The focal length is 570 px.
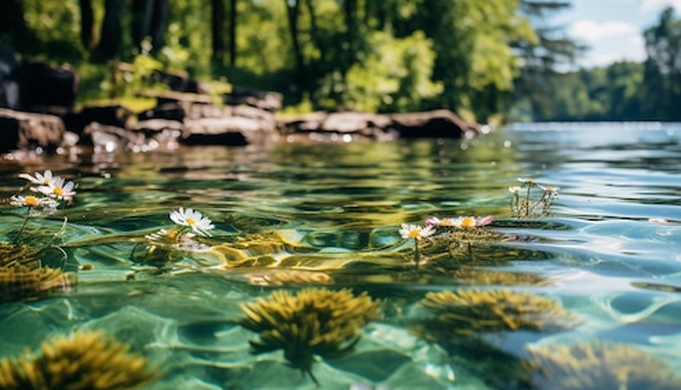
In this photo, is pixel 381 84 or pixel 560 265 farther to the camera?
pixel 381 84

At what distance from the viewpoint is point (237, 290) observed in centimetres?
204

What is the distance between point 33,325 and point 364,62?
21310 mm

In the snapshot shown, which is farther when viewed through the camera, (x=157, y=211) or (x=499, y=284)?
(x=157, y=211)

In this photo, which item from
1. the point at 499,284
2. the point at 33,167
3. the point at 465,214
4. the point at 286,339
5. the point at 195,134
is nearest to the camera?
the point at 286,339

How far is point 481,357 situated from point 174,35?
21.4m

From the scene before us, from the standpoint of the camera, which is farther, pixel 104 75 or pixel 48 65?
pixel 104 75

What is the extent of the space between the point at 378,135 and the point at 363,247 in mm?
13602

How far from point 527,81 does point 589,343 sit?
58853 millimetres

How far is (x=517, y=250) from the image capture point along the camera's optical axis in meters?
2.48

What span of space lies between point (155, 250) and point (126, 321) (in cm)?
91

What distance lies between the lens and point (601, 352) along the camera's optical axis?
147cm

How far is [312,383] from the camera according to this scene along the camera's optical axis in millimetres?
1436

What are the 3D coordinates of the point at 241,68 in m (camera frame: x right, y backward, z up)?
(-4.13, -24.24, 5.34)

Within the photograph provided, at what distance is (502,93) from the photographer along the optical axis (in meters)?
45.7

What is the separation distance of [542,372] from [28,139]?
960 centimetres

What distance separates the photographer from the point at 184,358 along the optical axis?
5.15 ft

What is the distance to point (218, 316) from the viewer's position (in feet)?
5.95

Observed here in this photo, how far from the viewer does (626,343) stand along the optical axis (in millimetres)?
1511

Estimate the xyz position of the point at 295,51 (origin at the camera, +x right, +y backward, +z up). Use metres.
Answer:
(-1.79, -23.13, 5.79)

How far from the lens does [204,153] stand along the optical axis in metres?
9.67

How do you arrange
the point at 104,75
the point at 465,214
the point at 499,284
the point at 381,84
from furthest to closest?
the point at 381,84
the point at 104,75
the point at 465,214
the point at 499,284

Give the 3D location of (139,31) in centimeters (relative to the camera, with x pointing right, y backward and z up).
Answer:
(-610, -1773, 500)
